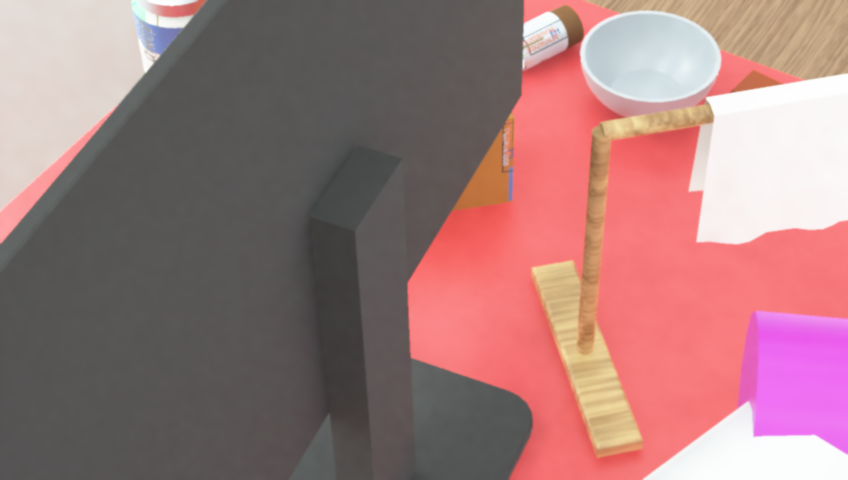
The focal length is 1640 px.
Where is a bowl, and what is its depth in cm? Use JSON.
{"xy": [649, 62], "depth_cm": 129.3}
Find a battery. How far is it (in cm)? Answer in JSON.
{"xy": [551, 35], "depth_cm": 128.8}
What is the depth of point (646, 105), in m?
1.213
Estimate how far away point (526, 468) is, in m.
1.040
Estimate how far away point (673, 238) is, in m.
1.174
